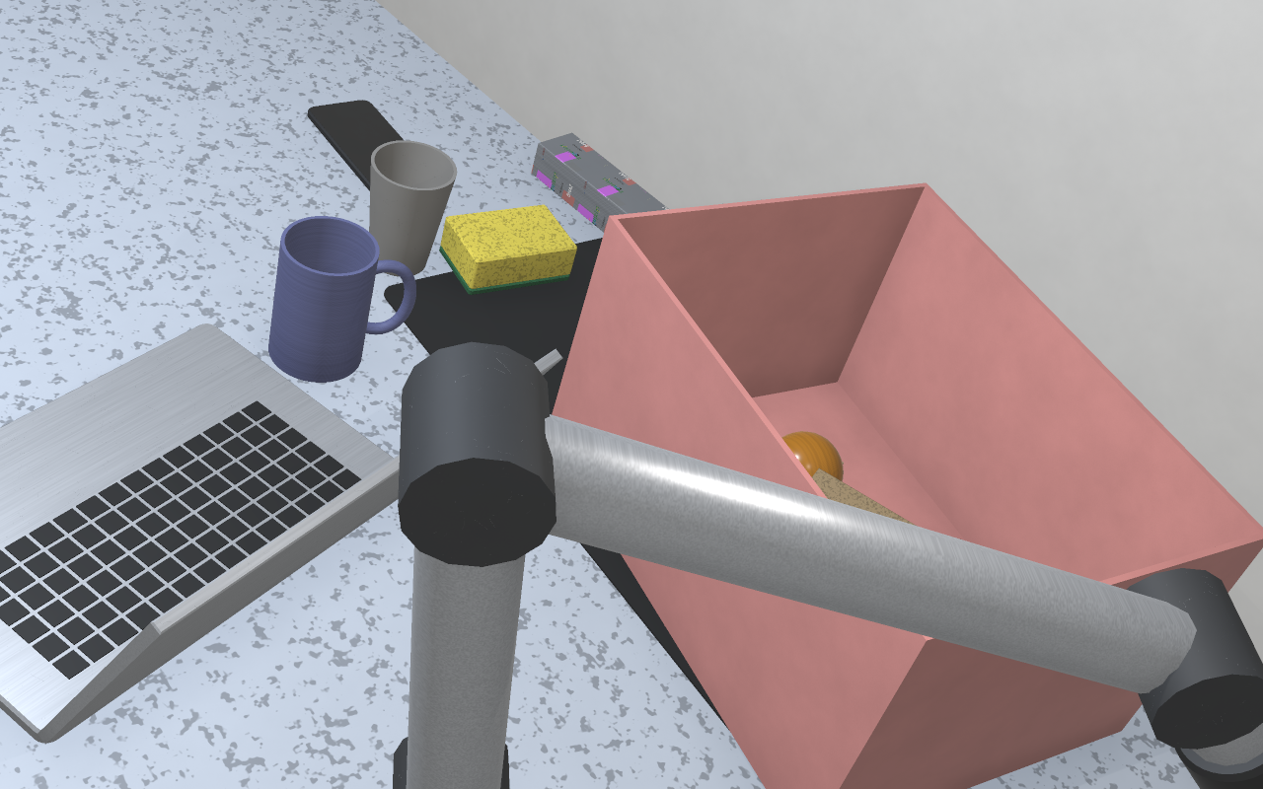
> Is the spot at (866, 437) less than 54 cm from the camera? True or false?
false
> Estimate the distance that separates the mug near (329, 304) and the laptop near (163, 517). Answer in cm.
The distance is about 20.9 cm.
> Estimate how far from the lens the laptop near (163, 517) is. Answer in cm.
It's about 104.4 cm away.
